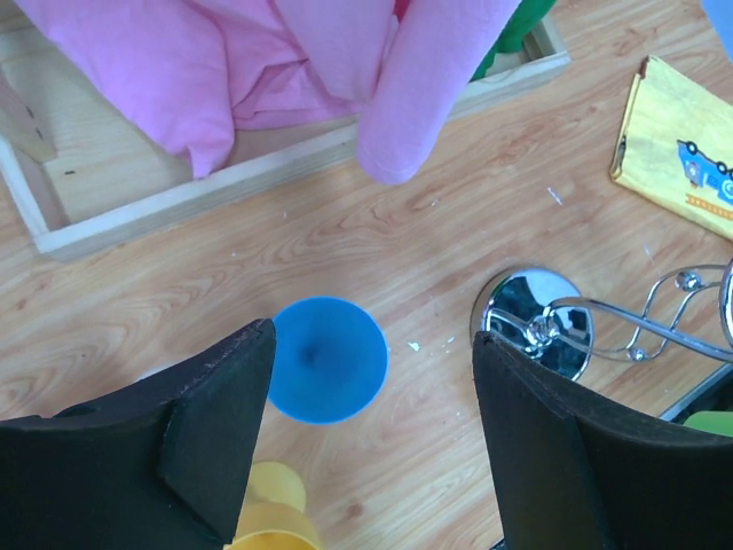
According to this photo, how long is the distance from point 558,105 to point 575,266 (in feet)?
0.667

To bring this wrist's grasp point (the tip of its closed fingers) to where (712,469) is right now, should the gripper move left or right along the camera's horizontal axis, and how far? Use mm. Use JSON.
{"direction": "right", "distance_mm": 36}

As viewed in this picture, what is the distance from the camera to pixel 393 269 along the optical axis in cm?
48.0

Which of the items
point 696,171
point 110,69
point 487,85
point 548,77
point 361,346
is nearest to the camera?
point 361,346

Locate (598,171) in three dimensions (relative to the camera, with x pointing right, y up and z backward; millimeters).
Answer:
(283, 136, -559)

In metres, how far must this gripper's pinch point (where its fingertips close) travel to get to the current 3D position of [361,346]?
0.183

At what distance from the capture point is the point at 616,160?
56.0cm

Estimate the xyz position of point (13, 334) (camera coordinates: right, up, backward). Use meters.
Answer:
(-0.318, -0.049, -0.390)

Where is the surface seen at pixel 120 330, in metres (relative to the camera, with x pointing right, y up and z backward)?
(-0.234, -0.048, -0.411)

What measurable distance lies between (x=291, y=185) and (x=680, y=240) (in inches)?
19.73

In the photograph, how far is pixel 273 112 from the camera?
45.6 centimetres

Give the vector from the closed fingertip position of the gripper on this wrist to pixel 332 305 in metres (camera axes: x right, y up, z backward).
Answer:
(-0.027, 0.001, -0.156)

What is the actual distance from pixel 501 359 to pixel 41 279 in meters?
0.439

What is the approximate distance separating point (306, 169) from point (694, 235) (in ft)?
1.678

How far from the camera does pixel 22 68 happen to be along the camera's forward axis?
411 mm

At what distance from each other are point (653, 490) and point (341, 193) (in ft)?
1.457

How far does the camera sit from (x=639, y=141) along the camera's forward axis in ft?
1.858

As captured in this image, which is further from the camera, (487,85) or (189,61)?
(487,85)

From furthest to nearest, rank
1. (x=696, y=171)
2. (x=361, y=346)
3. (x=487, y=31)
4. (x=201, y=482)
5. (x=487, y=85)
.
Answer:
(x=696, y=171), (x=487, y=85), (x=361, y=346), (x=487, y=31), (x=201, y=482)

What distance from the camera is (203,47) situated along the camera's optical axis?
0.431 metres

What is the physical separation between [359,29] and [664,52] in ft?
1.837

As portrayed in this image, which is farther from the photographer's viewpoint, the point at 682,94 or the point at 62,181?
the point at 682,94

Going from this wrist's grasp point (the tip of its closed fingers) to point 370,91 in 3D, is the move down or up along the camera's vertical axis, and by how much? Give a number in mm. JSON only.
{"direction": "up", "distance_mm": 164}

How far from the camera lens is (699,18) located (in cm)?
63.3

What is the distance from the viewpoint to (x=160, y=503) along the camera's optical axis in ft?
0.244

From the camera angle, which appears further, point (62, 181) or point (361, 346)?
point (62, 181)

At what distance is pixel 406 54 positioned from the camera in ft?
0.792
